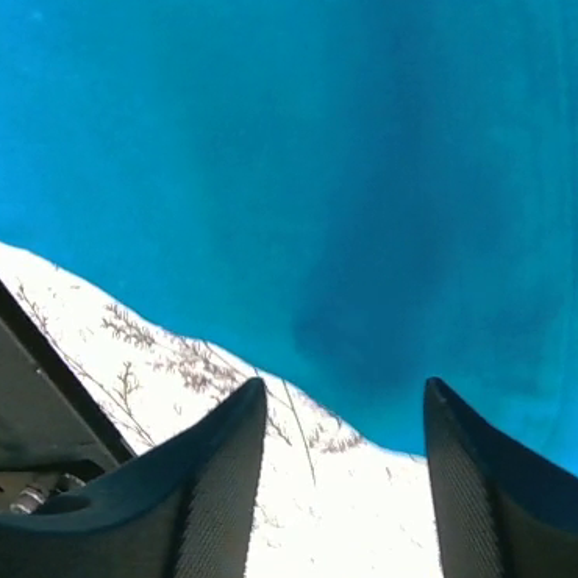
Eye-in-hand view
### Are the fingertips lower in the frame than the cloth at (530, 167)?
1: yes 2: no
1

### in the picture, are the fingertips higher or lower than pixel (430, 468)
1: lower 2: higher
2

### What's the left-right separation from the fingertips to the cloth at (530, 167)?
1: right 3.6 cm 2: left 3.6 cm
1

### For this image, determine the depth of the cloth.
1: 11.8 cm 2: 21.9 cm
1

